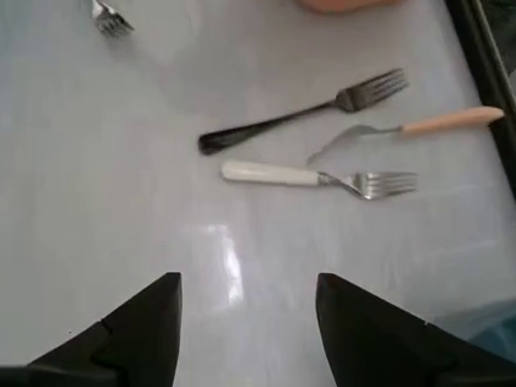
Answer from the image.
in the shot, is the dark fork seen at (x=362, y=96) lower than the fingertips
No
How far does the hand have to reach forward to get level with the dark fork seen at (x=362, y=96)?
11.5 in
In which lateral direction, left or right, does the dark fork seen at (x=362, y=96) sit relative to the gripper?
Right
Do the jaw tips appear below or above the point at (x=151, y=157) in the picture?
Below
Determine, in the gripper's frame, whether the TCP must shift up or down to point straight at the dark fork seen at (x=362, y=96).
Up
